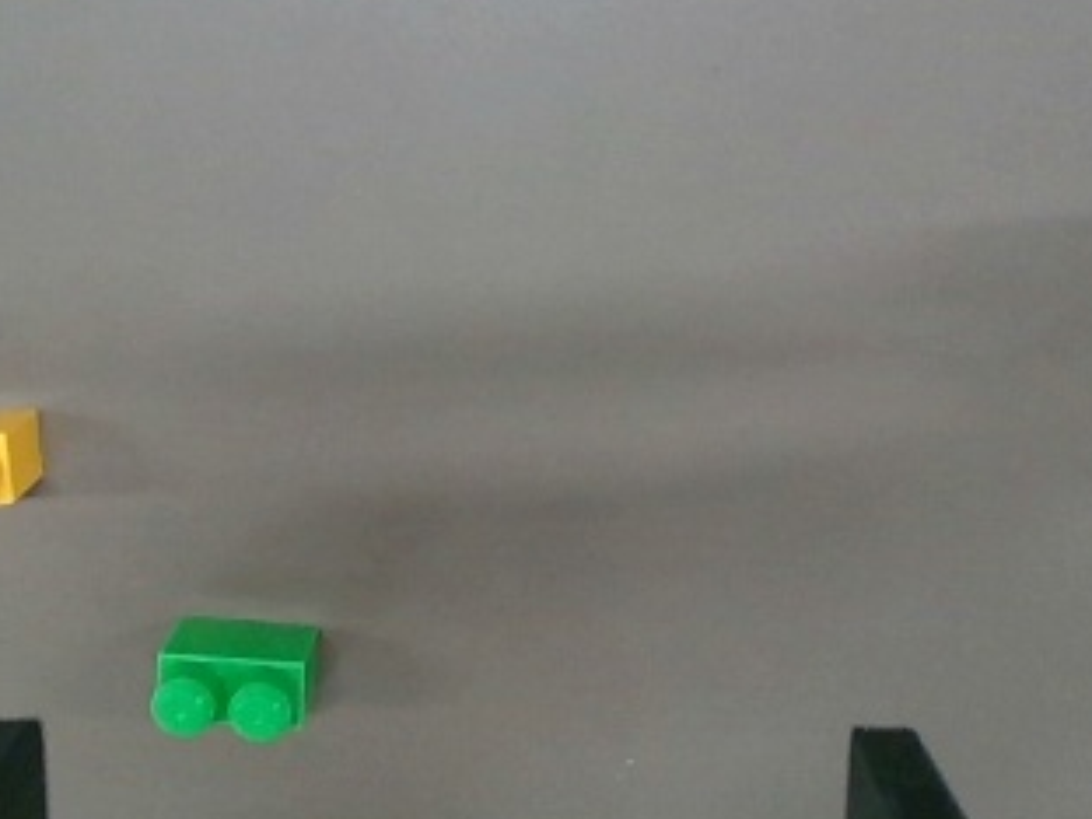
The green block — depth? Around 57.0 cm.
To grasp the green block, what opening width is needed? I'd estimate 6.6 cm.
